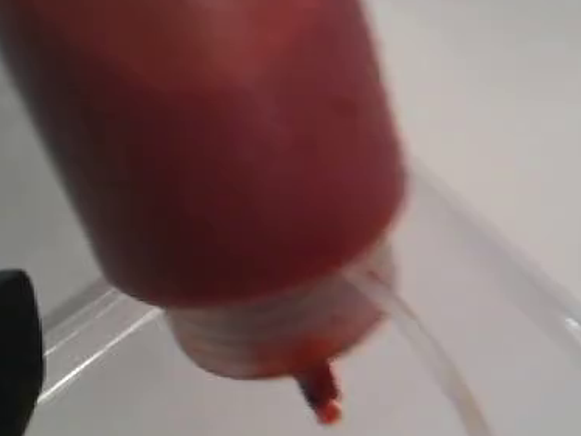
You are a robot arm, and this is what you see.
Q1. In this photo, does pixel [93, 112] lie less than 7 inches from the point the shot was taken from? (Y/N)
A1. Y

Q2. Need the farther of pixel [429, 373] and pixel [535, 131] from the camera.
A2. pixel [535, 131]

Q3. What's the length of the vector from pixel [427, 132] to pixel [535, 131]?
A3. 2.3 inches

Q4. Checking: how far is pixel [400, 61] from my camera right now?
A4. 15.7 inches

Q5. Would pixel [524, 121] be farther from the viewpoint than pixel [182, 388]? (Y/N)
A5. Y

